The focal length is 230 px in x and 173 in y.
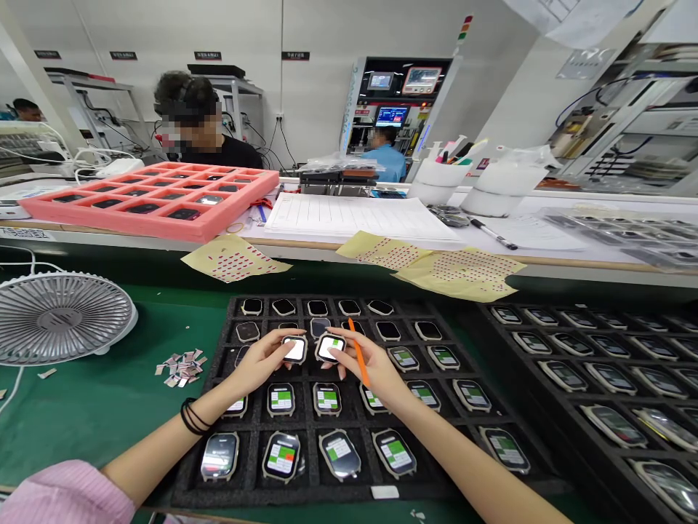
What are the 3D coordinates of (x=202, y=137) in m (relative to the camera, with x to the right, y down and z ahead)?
(-0.575, -0.663, 0.817)

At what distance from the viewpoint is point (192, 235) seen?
0.27m

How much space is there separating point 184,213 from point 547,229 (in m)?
0.60

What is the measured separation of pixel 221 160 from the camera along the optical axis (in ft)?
3.10

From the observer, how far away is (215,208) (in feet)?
1.00

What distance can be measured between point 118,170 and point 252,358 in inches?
25.33

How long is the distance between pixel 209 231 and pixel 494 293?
0.47 meters

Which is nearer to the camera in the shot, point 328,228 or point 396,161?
point 328,228

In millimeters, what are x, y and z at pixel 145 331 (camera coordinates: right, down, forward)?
(-393, 184, 370)

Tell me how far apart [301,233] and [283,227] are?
3.3cm

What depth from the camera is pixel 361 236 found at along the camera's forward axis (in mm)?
328

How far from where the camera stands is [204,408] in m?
0.24

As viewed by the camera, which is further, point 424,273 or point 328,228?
point 424,273

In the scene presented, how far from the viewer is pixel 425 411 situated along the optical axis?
0.962ft

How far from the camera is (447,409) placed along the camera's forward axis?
371 millimetres

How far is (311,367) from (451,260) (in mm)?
306

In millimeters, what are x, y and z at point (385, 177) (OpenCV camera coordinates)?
(270, -902, 2000)

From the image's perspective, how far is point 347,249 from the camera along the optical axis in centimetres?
34.7

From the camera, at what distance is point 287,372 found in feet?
1.14

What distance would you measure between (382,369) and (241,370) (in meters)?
0.18
